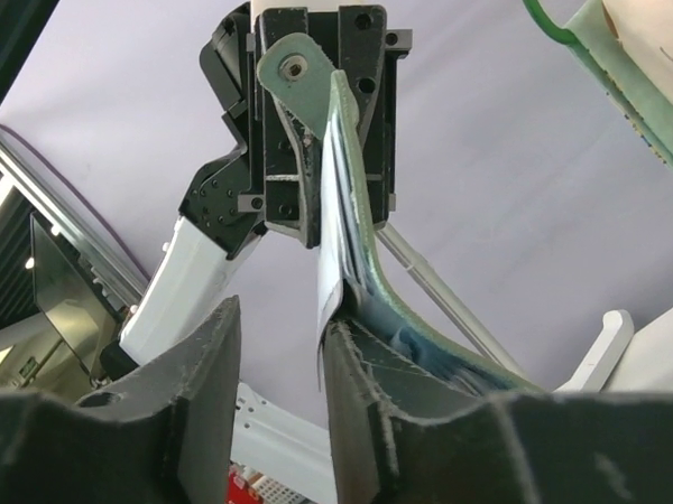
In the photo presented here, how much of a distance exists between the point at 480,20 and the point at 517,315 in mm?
395

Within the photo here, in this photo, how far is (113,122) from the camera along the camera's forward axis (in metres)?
0.744

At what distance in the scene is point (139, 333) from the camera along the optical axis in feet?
1.418

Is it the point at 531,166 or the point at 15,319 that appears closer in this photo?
the point at 531,166

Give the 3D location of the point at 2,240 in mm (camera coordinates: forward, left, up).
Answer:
(3264, 2419, 85)

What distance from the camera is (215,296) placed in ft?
1.339

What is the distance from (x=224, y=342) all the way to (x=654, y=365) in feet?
1.999

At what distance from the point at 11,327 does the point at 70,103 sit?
14.084 feet

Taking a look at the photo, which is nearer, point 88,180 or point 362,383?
point 362,383

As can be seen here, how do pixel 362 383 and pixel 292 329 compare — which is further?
pixel 292 329

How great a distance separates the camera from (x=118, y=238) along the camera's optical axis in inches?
31.17

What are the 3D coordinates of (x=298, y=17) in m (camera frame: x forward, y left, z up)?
(0.214, 0.017, 0.105)

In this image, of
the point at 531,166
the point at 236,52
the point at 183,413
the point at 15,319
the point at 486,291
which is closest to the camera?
the point at 183,413

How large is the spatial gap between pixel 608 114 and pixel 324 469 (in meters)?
0.538

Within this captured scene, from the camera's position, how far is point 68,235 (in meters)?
0.770

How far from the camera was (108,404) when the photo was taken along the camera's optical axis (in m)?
0.067

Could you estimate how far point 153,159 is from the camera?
0.746 m

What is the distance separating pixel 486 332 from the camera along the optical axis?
569 millimetres

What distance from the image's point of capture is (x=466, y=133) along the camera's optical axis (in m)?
0.665

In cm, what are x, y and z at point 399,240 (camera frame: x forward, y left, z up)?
(56.4, -7.0, 1.3)

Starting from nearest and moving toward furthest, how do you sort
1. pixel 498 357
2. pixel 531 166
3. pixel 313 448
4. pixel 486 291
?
1. pixel 313 448
2. pixel 498 357
3. pixel 531 166
4. pixel 486 291

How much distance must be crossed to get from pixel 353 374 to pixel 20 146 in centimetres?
90.4

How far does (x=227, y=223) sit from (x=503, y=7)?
48.7 cm
